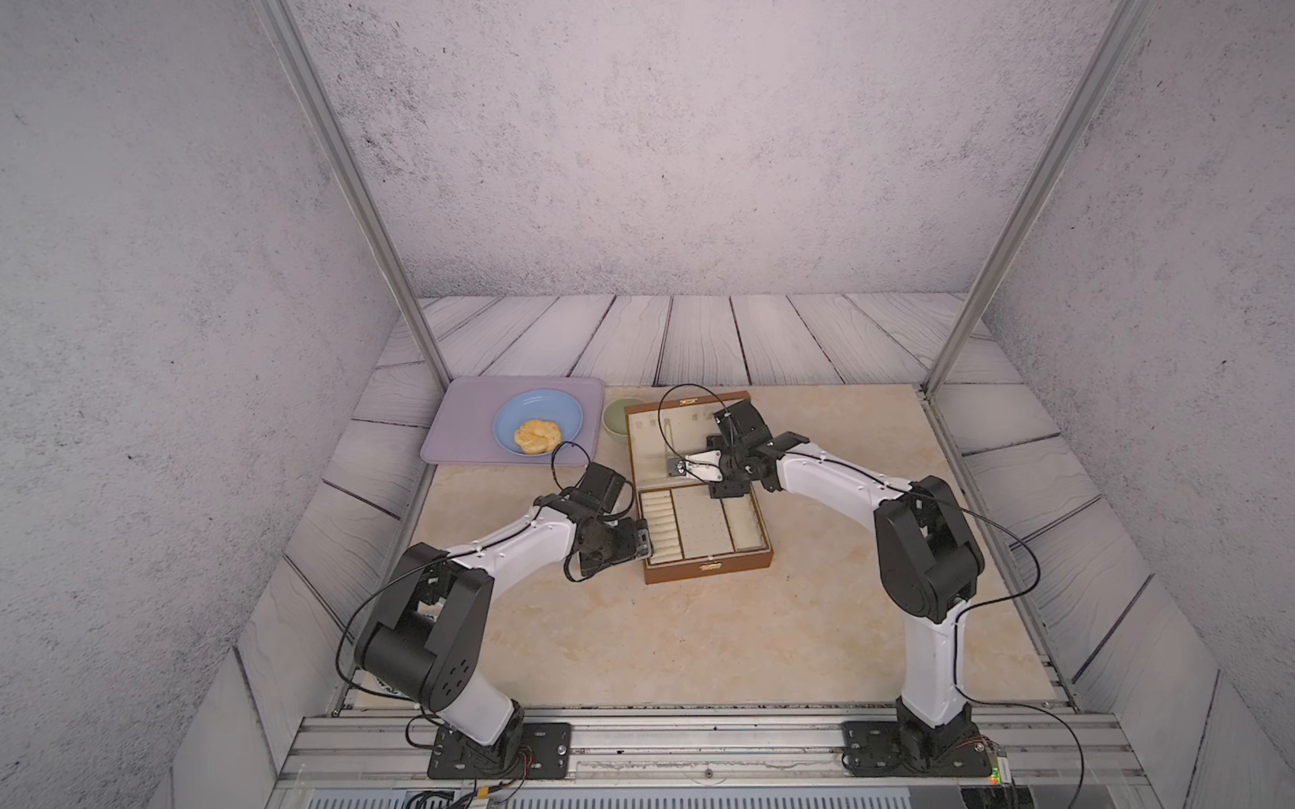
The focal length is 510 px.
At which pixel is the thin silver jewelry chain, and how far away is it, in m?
(560, 598), 0.903 m
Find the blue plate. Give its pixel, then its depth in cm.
(533, 403), 119.0 cm
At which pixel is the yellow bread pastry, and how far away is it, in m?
(535, 436), 1.096 m
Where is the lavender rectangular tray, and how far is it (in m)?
(474, 402), 1.208 m
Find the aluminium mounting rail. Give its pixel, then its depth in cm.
(772, 749), 75.8 cm
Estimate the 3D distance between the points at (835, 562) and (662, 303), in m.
0.626
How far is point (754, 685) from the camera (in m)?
0.811
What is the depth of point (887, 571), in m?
0.553
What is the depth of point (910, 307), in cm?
110.2
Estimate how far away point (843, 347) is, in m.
1.182
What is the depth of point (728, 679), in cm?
81.6
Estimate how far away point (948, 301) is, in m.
1.084
